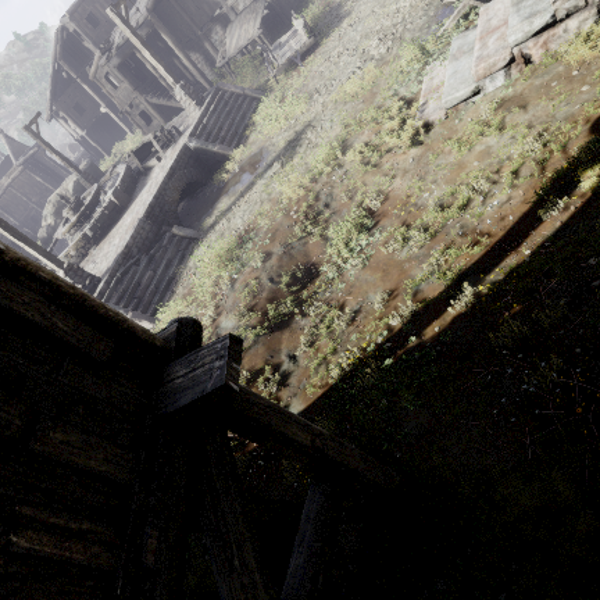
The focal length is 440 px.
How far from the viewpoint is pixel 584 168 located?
23.1 feet

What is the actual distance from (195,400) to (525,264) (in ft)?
19.3

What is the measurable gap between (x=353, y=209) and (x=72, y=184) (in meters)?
30.7

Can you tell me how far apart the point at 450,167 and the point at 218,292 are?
630cm

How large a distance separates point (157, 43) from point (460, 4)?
70.8ft

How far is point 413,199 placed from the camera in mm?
10173

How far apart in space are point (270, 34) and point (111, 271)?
56.9 feet

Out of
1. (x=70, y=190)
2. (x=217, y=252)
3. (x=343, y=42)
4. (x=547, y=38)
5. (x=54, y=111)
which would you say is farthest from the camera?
(x=54, y=111)

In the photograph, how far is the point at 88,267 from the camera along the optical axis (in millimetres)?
16912

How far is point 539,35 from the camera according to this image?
9.18 meters

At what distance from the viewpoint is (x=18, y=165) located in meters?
39.4

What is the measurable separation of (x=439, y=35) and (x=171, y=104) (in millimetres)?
20352

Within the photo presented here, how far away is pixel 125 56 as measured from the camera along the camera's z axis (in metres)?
26.3

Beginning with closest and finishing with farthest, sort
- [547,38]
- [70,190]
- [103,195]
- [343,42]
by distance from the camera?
[547,38]
[343,42]
[103,195]
[70,190]

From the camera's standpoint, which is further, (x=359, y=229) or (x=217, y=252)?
(x=217, y=252)

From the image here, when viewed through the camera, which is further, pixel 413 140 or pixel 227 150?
pixel 227 150

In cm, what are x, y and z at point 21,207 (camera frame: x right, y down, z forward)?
(-2688, -893, 4082)

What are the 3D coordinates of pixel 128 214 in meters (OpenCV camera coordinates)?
(-6.94, -3.42, 17.51)

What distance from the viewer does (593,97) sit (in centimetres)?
768

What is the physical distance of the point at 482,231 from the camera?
807cm

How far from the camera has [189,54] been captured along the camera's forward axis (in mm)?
27826

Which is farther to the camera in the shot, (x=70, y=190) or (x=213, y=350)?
(x=70, y=190)

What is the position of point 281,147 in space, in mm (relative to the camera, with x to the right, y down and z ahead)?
(-726, -5054, 15461)
